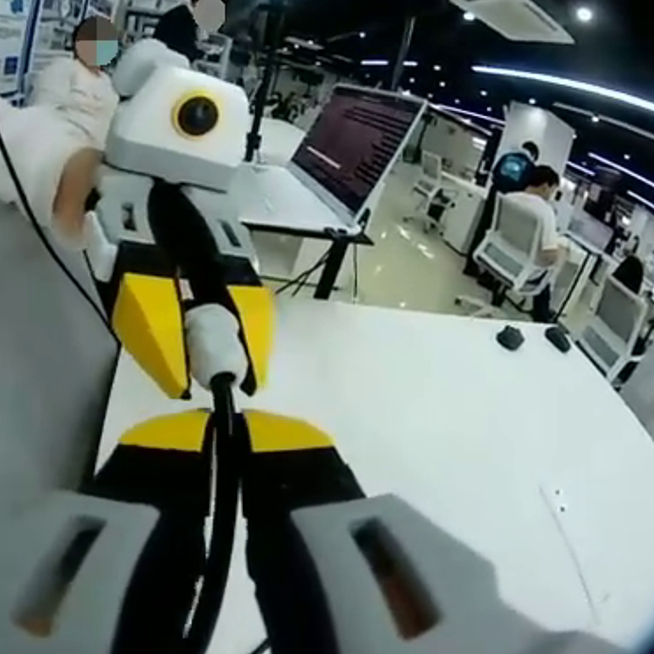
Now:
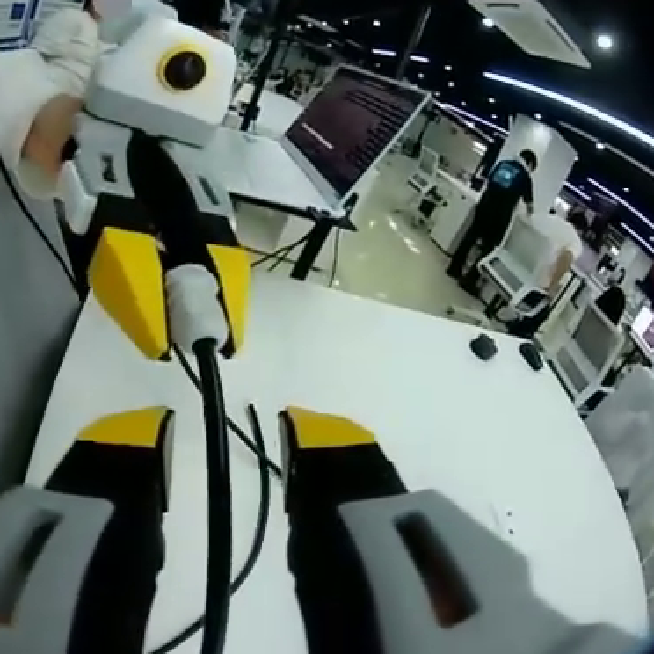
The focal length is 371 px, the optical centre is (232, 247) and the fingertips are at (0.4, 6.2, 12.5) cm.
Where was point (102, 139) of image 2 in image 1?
[124, 189]
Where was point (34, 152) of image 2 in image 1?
[63, 206]
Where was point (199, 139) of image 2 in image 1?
[220, 183]
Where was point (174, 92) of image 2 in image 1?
[190, 138]
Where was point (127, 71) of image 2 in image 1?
[143, 121]
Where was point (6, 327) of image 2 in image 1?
[49, 378]
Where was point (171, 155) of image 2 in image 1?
[192, 201]
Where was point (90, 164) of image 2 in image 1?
[111, 214]
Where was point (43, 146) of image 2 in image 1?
[69, 200]
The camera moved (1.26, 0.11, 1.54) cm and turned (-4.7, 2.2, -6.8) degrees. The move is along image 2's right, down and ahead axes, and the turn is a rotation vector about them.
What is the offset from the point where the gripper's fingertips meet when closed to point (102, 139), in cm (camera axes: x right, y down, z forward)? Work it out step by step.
In image 1: (124, 189)
Lens distortion: too large to triangulate
Depth ~ 16.7 cm
Right of the camera ~ -6.3 cm
Down from the camera ~ -5.2 cm
Offset = (right, down, depth) - fingertips = (-6.3, -5.2, 16.7) - (0.4, 6.2, 12.5) = (-6.7, -11.4, 4.2) cm
Would closing now pinch that exact spot? no
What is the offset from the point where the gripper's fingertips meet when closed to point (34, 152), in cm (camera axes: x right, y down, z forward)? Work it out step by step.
In image 1: (63, 206)
Lens distortion: too large to triangulate
Depth ~ 23.0 cm
Right of the camera ~ -14.0 cm
Down from the camera ~ -6.7 cm
Offset = (right, down, depth) - fingertips = (-14.0, -6.7, 23.0) - (0.4, 6.2, 12.5) = (-14.4, -12.9, 10.5) cm
Would closing now pinch that exact spot? no
